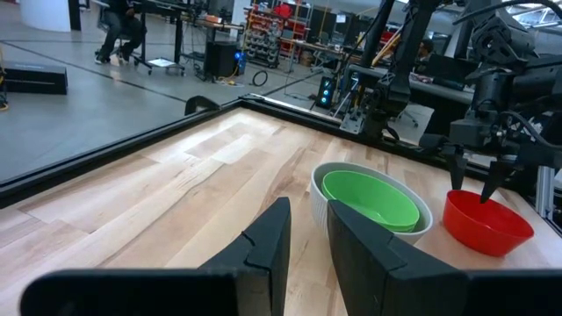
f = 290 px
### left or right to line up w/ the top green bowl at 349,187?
right

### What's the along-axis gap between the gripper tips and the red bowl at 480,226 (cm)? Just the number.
26.7

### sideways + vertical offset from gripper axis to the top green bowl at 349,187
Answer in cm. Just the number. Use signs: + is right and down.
8.6, 12.3

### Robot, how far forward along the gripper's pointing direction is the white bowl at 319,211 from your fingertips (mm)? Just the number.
225

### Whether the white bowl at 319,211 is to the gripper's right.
Yes.

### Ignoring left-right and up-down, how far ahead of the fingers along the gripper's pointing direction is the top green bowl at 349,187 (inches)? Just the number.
11.2

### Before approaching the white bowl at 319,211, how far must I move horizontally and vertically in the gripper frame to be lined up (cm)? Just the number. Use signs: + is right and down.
3.5, 12.9

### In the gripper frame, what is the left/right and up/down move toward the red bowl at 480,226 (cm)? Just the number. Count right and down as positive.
28.4, 18.0

